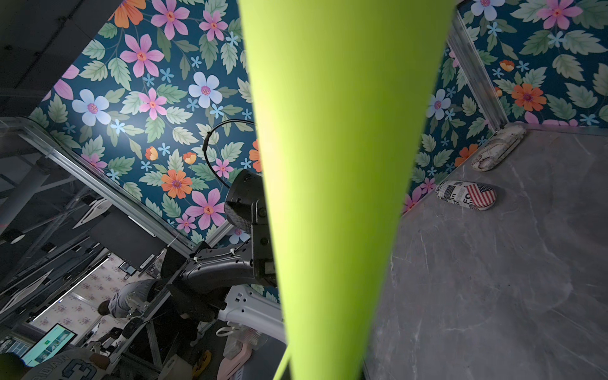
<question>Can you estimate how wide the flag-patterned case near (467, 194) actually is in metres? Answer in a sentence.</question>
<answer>From the image, the width of the flag-patterned case near (467, 194) is estimated at 0.067 m.</answer>
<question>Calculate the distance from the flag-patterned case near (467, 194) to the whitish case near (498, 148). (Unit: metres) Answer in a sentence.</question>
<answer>Between the flag-patterned case near (467, 194) and the whitish case near (498, 148), the distance is 0.158 m.</answer>
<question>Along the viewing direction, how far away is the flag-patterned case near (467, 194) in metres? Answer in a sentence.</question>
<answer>The distance from the camera to the flag-patterned case near (467, 194) comes out to 0.568 m.</answer>
